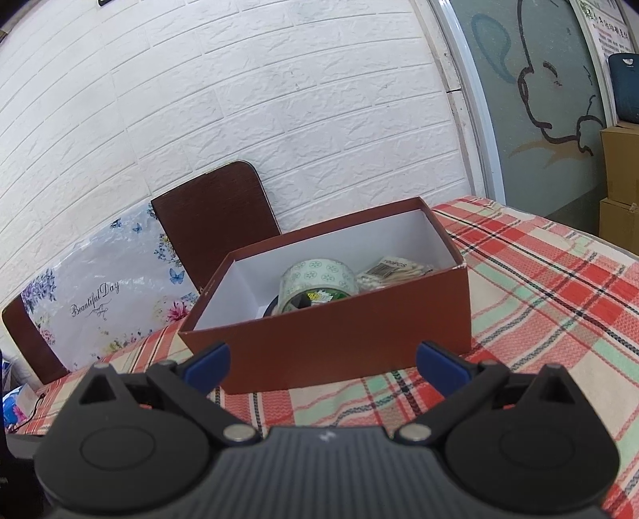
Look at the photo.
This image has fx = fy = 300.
- how much further back is the spot at pixel (483,78) compared to the spot at pixel (271,62)
- The spot at pixel (483,78) is 3.0 in farther back.
- Estimate the true distance between the spot at pixel (455,236) and the spot at pixel (271,62).
- That's roughly 18.0 in.
- Given 6 in, is the spot at pixel (153,54) nearer the camera than that? Yes or no?
- no
- Estimate how far from the lens the spot at pixel (122,355) is.
- Depth: 18.9 in.
- If I drew a straight line from the spot at pixel (459,94) to the spot at pixel (122,355), how long would it be?
- Estimated: 36.1 in.
- Is the spot at pixel (455,236) more in the foreground than the spot at pixel (459,94)? Yes or no?
- yes
